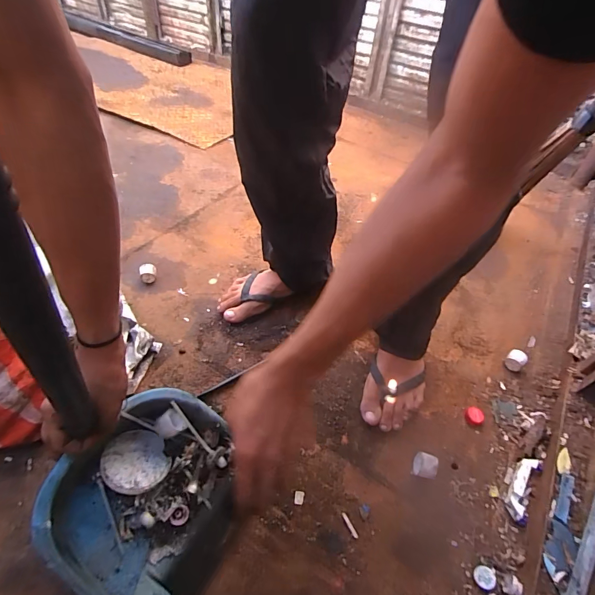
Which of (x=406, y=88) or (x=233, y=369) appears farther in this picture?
(x=406, y=88)

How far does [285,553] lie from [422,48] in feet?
4.941

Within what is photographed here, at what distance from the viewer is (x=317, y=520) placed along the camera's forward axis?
1.644ft

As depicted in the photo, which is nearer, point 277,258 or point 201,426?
point 201,426

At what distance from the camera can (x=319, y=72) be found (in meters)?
0.448

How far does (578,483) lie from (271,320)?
0.550m

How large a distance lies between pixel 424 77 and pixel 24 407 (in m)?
1.499

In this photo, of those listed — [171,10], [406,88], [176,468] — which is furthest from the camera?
[171,10]

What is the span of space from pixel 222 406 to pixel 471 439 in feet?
1.348

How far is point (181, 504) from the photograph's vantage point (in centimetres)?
46.7

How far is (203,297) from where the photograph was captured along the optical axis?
0.788 meters

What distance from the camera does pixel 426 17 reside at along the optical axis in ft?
3.994

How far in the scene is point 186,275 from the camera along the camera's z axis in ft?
2.733

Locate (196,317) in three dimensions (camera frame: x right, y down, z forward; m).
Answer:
(-0.204, 0.040, 0.749)

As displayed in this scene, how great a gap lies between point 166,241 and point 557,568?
35.73 inches

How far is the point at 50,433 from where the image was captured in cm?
39.9

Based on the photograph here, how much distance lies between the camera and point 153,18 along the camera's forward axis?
67.18 inches

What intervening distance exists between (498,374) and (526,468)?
7.36 inches

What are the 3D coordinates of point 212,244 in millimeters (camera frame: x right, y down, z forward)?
(-208, -131, 915)

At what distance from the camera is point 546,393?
0.664 m

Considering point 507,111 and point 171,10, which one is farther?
point 171,10

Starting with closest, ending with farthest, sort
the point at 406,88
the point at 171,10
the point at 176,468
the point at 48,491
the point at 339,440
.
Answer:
the point at 48,491 < the point at 176,468 < the point at 339,440 < the point at 406,88 < the point at 171,10

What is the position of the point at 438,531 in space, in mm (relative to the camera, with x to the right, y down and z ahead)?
(193, 320, 507)
